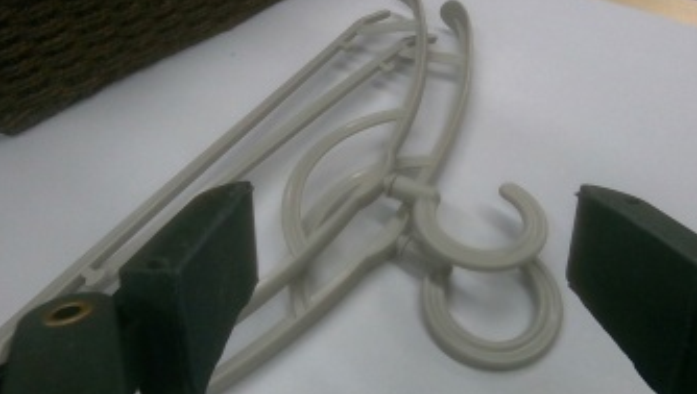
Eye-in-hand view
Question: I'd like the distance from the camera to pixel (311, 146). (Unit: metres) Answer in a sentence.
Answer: From the lens, pixel (311, 146) is about 0.279 m away.

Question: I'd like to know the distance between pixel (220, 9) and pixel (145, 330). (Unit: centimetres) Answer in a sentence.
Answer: From pixel (220, 9) to pixel (145, 330) it is 37.5 cm.

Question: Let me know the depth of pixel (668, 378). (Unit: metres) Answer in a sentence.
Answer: The camera sees pixel (668, 378) at a depth of 0.072 m.

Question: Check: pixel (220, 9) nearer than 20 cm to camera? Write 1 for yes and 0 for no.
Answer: 0

